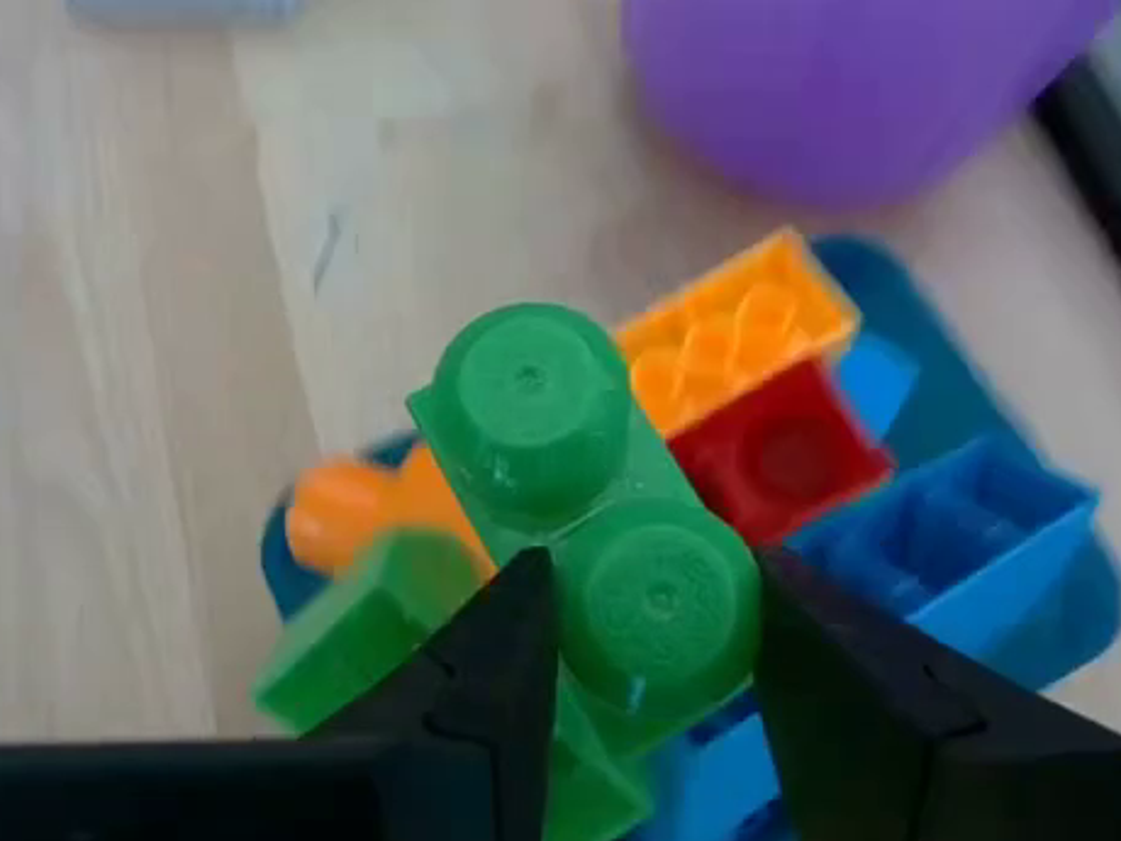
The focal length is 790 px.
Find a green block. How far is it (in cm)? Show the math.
Position in the image: (549, 447)
Opposite edges: (480, 320), (712, 707)
Apparent size = √((712 − 480)² + (707 − 320)²) = 451 px
True size ≈ 5.7 cm
Depth = focal length × true size / apparent size = 790 × 5.7 / 451 = 10.0 cm
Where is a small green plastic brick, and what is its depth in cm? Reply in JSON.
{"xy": [354, 635], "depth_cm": 13.2}
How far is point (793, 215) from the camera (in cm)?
29.9
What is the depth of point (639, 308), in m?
0.29
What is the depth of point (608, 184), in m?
0.30
